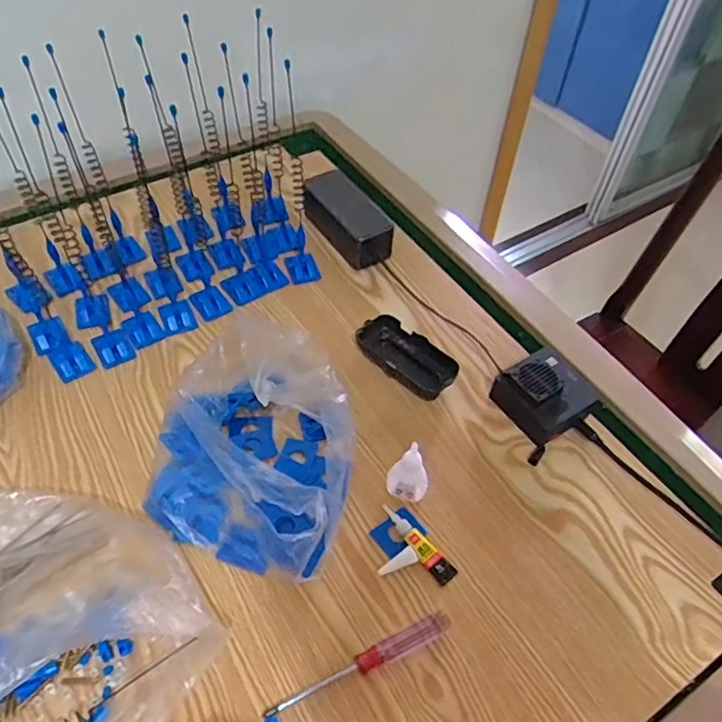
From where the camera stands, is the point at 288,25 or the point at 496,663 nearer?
the point at 496,663

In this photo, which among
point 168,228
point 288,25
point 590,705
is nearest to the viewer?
point 590,705

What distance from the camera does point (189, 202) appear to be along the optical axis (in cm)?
69.8

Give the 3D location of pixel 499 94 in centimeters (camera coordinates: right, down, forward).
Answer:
(29.3, -55.7, 133.1)

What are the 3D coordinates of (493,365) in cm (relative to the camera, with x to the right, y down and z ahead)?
(13.8, 0.6, 63.9)

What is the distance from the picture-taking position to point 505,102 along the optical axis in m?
1.321

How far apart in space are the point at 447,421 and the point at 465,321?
13.3 centimetres

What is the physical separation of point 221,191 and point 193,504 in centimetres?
35.0

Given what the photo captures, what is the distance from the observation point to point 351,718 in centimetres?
43.3

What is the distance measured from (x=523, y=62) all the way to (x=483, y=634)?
116.8cm

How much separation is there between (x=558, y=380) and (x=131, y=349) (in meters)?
0.433

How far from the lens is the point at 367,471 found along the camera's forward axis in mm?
568

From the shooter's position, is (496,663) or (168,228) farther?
(168,228)

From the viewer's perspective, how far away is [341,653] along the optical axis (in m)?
0.460

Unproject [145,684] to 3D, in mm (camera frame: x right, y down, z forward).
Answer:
(-157, 237, 434)

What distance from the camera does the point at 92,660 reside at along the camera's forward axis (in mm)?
444

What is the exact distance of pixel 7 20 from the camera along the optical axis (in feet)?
2.427

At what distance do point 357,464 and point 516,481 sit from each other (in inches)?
5.91

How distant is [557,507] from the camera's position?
21.86 inches

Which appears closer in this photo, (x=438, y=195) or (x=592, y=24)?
(x=438, y=195)

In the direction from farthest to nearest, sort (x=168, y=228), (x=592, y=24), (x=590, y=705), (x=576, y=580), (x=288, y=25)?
(x=592, y=24) → (x=288, y=25) → (x=168, y=228) → (x=576, y=580) → (x=590, y=705)

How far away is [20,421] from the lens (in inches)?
22.96

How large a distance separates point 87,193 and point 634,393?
0.613m
